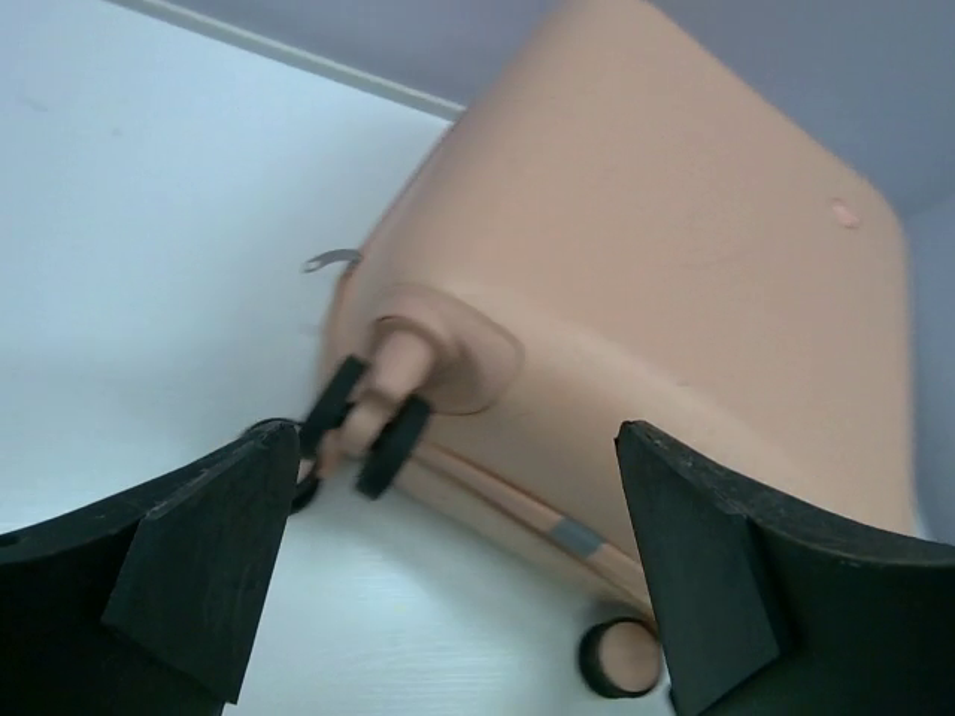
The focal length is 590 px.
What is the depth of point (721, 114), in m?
0.430
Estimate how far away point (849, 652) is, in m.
0.060
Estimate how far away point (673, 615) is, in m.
0.111
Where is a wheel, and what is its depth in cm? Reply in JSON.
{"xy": [393, 446], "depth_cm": 26.5}
